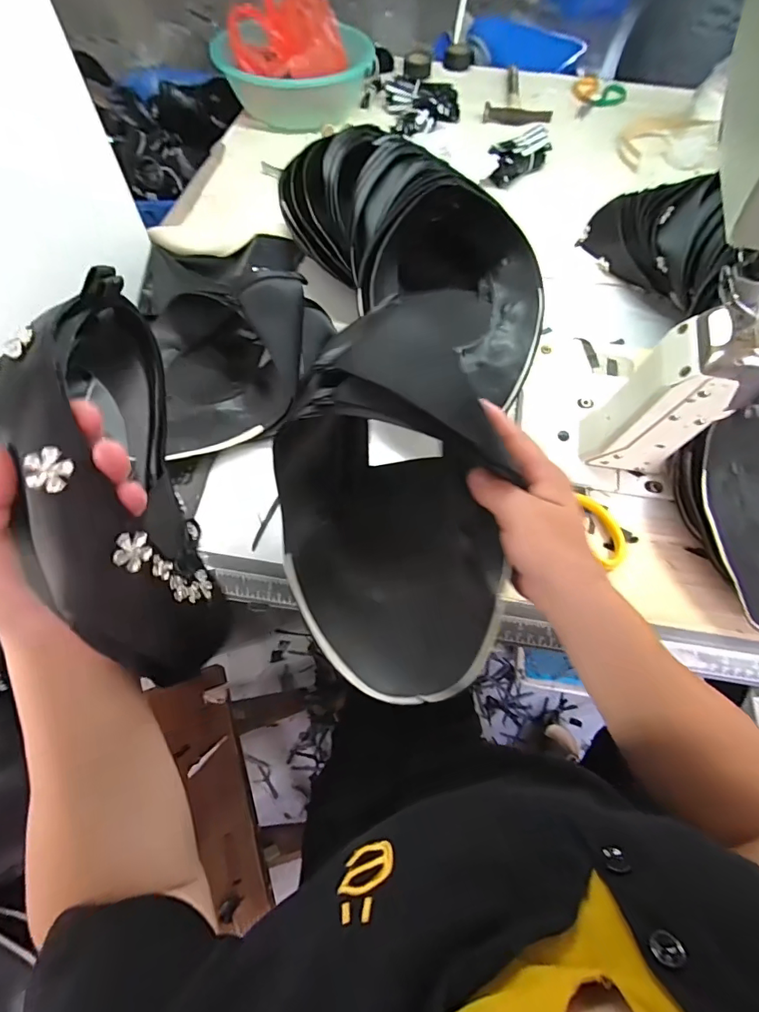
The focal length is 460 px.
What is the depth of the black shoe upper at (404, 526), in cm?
31.1
